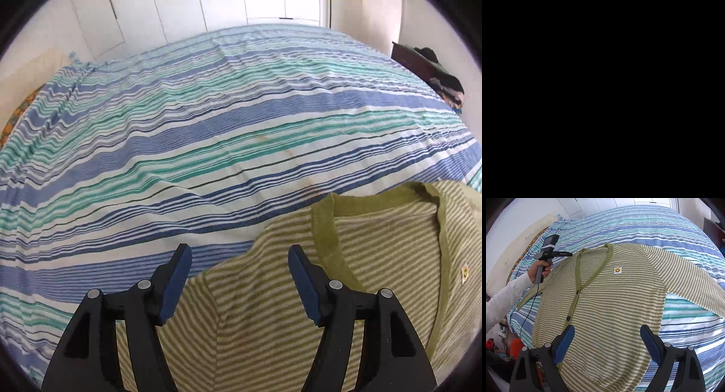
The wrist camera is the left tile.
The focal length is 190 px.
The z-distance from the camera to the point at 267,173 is 19.4 cm.
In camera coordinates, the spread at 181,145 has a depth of 24.0 cm.
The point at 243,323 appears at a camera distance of 12.5 cm.
